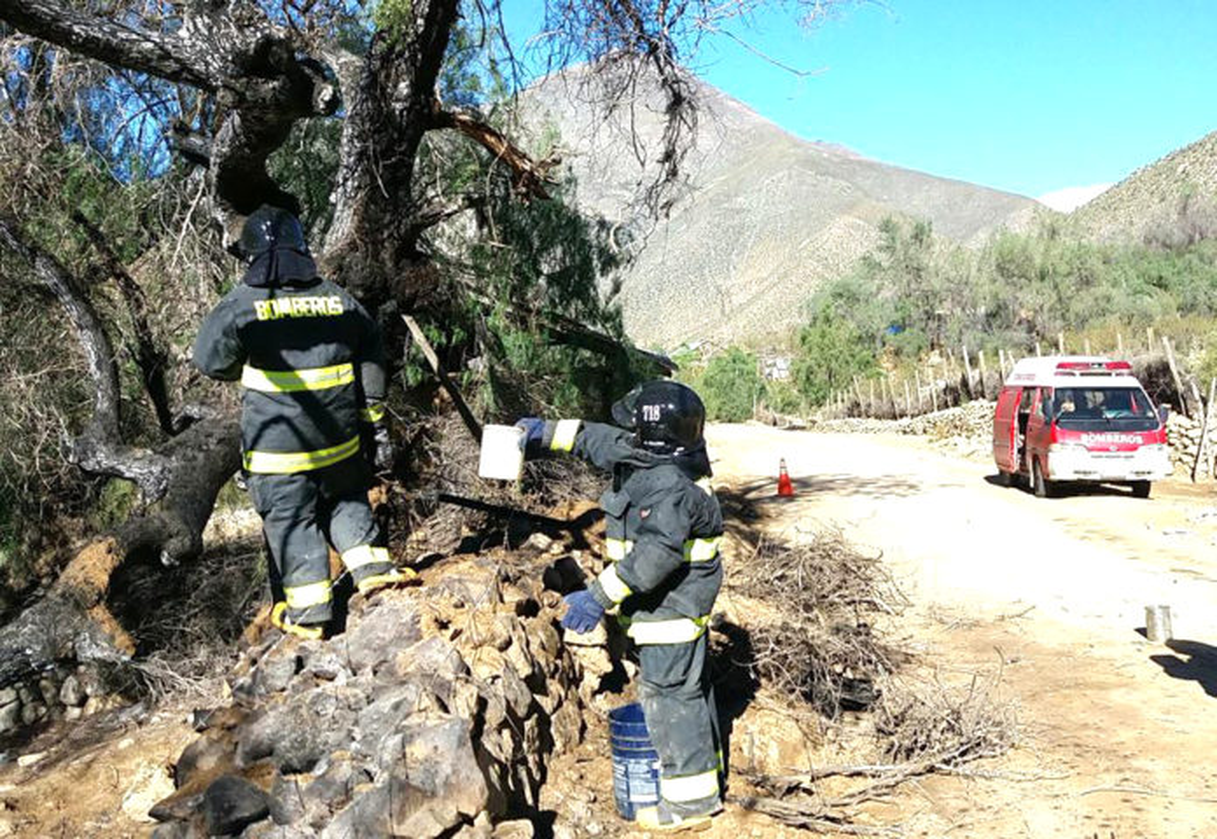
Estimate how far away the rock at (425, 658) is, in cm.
403.9
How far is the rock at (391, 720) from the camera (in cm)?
369.1
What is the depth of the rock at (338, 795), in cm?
336.9
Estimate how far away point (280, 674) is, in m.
4.016
